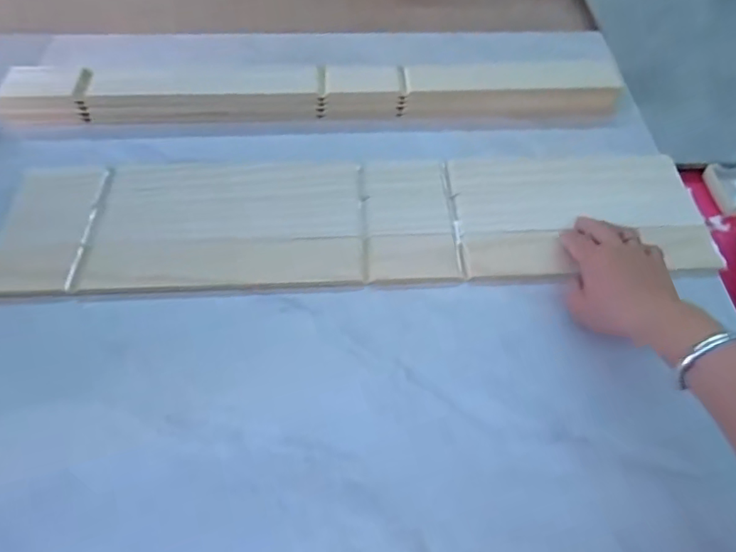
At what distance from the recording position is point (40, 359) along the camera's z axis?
20.16 inches

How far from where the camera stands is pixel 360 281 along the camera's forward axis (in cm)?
55.0

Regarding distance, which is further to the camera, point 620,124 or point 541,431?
point 620,124

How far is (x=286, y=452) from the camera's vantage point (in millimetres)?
455

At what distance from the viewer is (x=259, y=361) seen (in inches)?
19.64

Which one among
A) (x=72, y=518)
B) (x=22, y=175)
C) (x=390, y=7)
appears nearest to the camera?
(x=72, y=518)

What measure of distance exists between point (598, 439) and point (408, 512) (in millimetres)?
173

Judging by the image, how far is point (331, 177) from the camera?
633mm

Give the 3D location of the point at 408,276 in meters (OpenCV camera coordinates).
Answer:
(0.041, 0.000, 0.551)

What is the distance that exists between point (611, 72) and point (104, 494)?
0.73m

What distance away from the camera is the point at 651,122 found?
0.74 metres

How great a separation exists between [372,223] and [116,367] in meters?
0.28

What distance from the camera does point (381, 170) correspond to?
62.8cm

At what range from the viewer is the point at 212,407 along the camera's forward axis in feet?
1.57

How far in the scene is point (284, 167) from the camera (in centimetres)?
64.6

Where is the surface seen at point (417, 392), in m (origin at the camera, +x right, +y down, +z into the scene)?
(0.044, 0.102, 0.480)

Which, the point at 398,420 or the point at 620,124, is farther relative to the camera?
the point at 620,124

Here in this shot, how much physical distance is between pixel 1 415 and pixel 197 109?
42.1cm

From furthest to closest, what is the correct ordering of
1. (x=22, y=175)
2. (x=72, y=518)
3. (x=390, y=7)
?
(x=390, y=7)
(x=22, y=175)
(x=72, y=518)

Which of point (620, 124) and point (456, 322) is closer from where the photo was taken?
point (456, 322)

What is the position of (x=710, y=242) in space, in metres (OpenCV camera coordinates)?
(0.367, -0.036, 0.562)

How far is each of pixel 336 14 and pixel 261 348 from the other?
699mm

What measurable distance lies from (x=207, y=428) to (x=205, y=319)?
0.11 metres
